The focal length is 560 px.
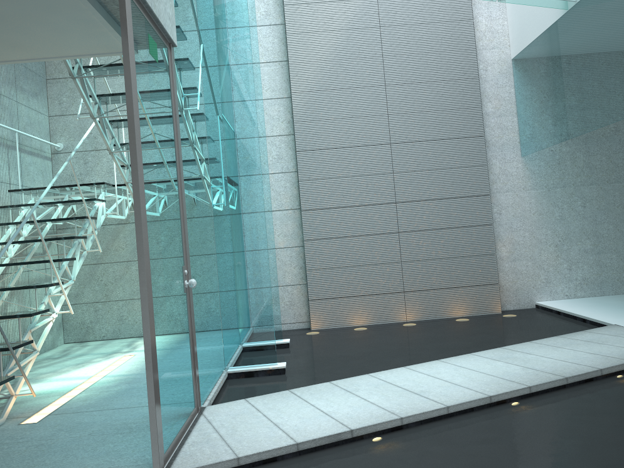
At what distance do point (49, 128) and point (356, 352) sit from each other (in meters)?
4.05

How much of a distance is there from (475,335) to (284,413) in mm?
2431

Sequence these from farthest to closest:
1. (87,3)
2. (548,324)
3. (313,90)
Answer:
(313,90), (548,324), (87,3)

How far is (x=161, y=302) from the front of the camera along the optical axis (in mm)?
2493

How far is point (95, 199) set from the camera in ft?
15.1

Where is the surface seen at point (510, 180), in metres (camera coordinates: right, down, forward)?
(2.14, -0.58, 6.00)

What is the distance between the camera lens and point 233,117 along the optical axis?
4066 millimetres

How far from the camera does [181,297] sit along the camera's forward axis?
2.88 m

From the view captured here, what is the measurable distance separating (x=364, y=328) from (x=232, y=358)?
192cm

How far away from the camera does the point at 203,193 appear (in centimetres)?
373

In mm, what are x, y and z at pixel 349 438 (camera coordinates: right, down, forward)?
(176, 947, 2605)

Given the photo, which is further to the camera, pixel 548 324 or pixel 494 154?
pixel 494 154

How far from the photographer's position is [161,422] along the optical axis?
7.68 feet

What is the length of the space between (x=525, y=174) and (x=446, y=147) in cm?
96

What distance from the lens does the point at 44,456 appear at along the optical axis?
2.60 meters

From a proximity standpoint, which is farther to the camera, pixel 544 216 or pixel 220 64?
pixel 544 216

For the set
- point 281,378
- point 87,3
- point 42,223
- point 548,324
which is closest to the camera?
point 87,3

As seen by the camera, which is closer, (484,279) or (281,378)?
(281,378)

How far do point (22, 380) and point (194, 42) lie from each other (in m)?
2.47

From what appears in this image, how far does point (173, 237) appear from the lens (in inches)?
111

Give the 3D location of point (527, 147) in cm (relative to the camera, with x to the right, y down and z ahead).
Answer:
(227, -91, 582)

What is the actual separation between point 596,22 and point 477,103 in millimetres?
1624

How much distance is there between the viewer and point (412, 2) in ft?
19.1
